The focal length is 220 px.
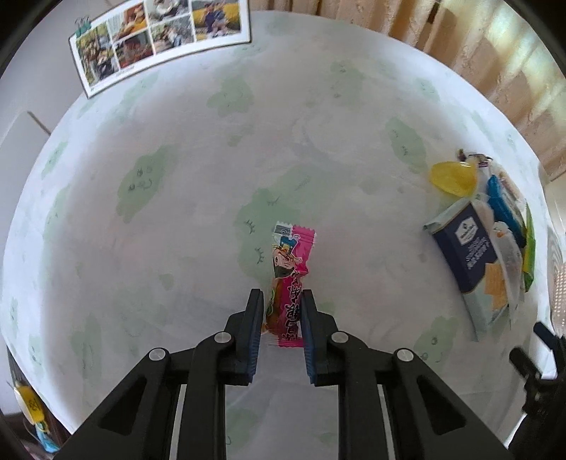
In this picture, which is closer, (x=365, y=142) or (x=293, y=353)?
(x=293, y=353)

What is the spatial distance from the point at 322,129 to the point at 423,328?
18.3cm

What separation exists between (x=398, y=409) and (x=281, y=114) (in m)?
0.214

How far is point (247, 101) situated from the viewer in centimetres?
17.8

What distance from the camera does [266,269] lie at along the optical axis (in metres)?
0.138

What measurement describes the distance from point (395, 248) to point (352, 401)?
0.123 meters

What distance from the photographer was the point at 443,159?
17.3cm

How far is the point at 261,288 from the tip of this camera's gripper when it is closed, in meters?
0.014

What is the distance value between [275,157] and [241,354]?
0.138 m

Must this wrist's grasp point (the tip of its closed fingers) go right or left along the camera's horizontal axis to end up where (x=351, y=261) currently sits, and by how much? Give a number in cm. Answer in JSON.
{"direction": "right", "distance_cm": 4.7}

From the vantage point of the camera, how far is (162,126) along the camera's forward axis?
0.168 m

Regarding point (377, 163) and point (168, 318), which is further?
point (377, 163)

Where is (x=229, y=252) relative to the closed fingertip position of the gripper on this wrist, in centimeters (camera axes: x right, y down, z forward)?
(-3.4, -2.7, 0.9)

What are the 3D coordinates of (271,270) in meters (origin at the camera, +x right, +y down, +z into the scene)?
(-0.007, 0.019, 0.138)

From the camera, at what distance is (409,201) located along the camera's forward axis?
0.513 ft

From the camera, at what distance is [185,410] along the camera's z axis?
42 mm

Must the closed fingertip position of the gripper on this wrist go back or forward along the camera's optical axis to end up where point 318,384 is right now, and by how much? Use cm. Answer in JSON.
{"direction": "back", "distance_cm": 6.5}

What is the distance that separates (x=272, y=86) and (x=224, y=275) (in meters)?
0.191

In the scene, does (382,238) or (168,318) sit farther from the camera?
(382,238)

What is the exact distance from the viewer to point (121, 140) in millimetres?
164

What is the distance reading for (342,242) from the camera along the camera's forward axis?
145 millimetres

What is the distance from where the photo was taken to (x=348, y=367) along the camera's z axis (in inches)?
2.41

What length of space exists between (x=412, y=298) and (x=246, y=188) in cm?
14.6

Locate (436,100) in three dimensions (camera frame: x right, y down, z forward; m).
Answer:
(0.221, -0.199, 0.204)

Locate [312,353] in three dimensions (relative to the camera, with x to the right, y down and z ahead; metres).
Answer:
(0.011, 0.042, 0.072)
